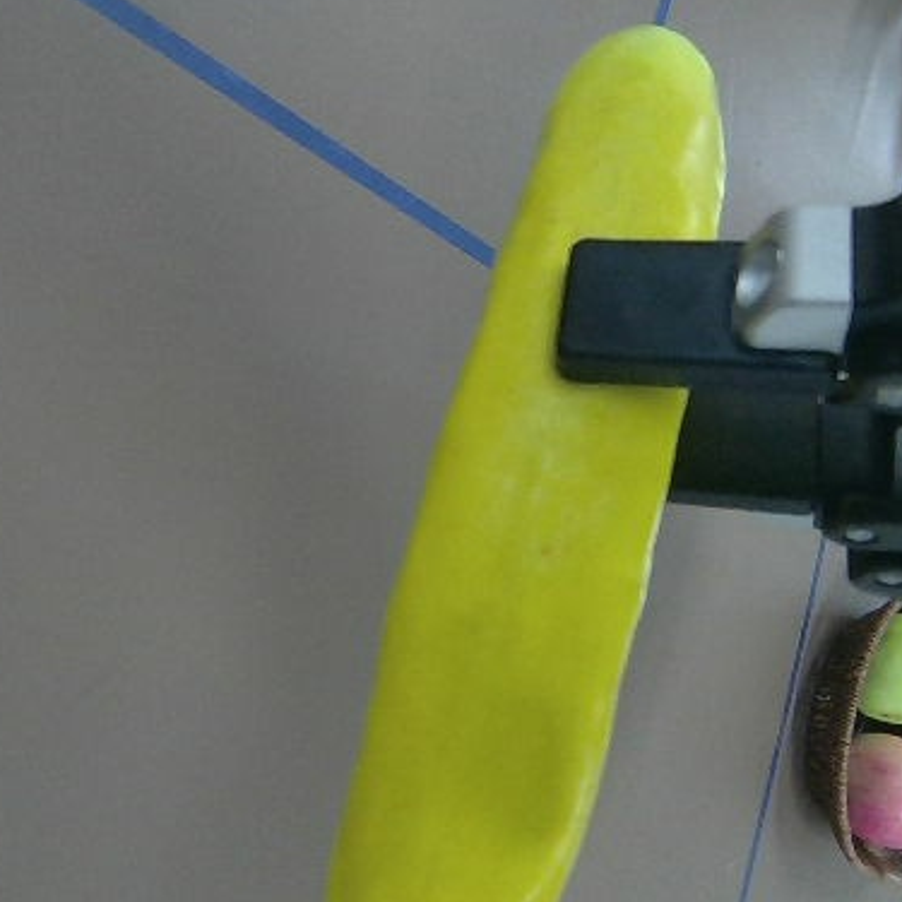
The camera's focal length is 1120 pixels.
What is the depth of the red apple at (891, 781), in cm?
84.2
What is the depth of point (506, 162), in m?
0.556
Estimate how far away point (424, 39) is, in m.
0.506
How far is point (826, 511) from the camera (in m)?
0.180
